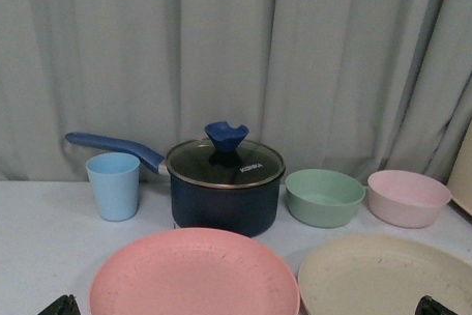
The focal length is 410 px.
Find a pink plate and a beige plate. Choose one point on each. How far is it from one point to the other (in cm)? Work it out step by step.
Pink plate: at (193, 304), depth ≈ 46.4 cm
Beige plate: at (364, 283), depth ≈ 49.5 cm
Gap in the image plane ≈ 20.7 cm
Depth gap = 49.5 − 46.4 = 3.1 cm
Total distance = √(gap in the image plane² + depth gap²) = √(20.7² + 3.1²) = 20.9 cm
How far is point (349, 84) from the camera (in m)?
0.62
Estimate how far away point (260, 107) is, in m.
0.63
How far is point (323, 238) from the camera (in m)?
0.58
